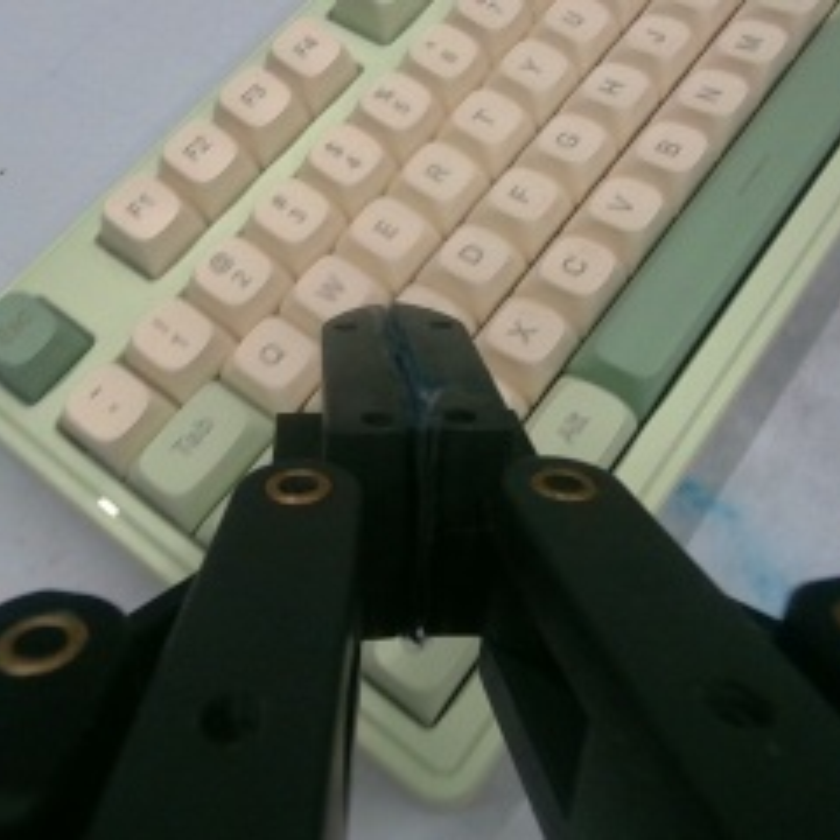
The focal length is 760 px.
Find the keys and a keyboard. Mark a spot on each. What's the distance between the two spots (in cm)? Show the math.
Keys: at (428, 229), depth ≈ 16.5 cm
Keyboard: at (834, 106), depth ≈ 16.6 cm
Offset in the image plane ≈ 9.4 cm
Depth offset = 16.6 - 16.5 = 0.1 cm
Distance = √(offset in the image plane² + depth offset²) = √(9.4² + 0.1²) = 9.4 cm
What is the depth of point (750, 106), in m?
0.172
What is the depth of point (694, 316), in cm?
14.9
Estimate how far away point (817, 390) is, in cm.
16.8
